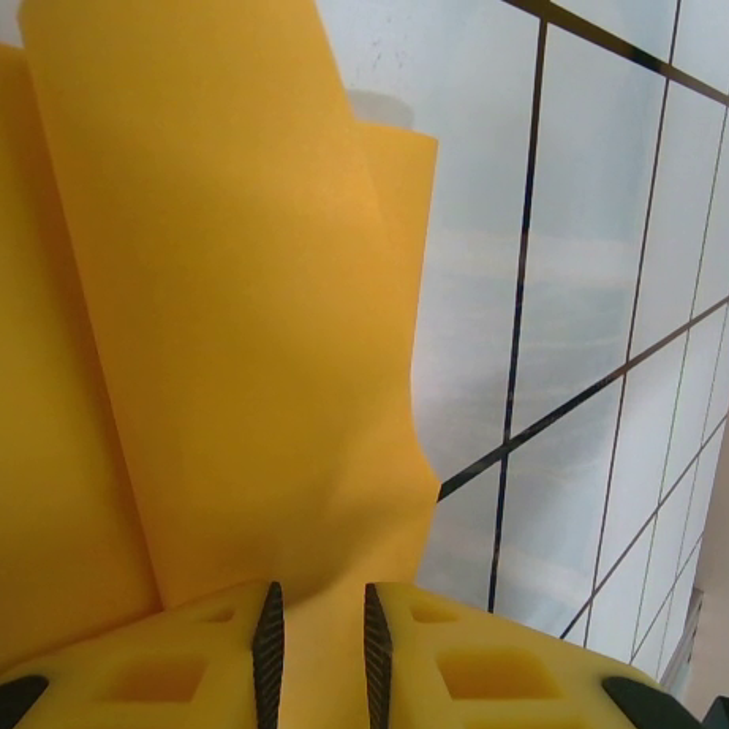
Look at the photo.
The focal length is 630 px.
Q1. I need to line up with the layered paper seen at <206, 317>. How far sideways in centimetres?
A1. left 1.4

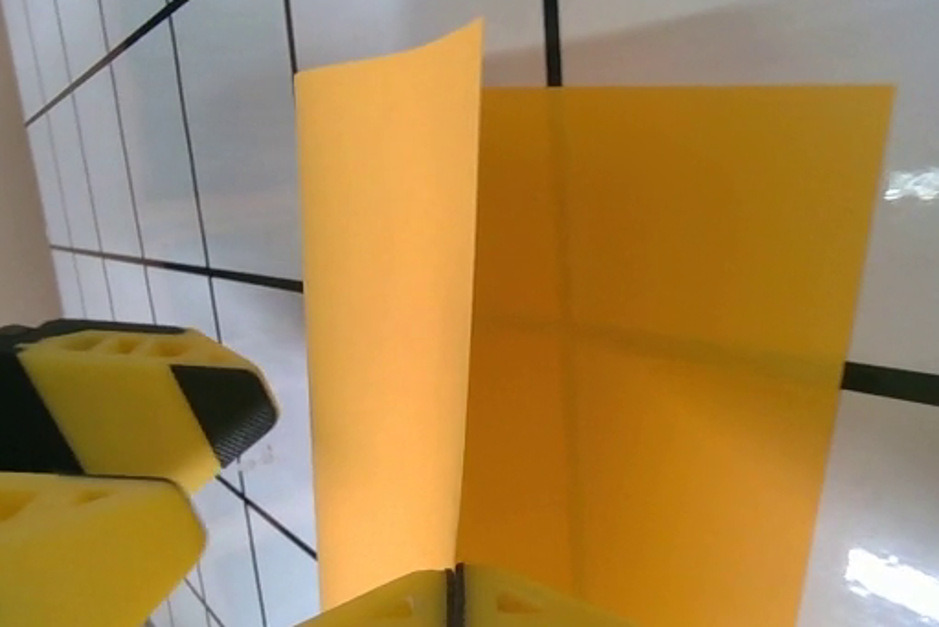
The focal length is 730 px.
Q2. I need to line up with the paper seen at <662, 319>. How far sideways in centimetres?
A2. right 3.4

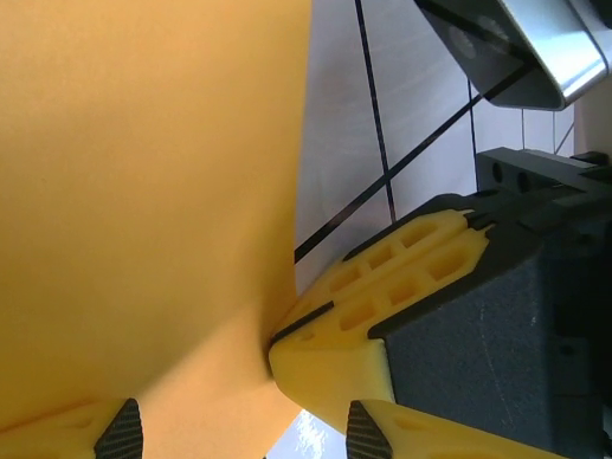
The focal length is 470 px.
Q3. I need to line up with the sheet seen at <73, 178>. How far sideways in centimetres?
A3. left 3.2

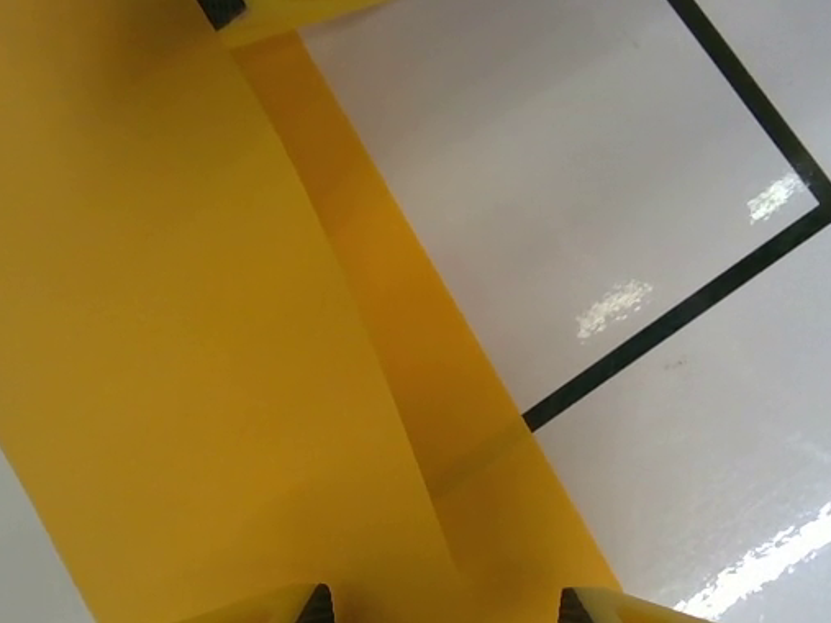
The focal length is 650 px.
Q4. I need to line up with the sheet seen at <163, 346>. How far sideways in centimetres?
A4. left 5.6

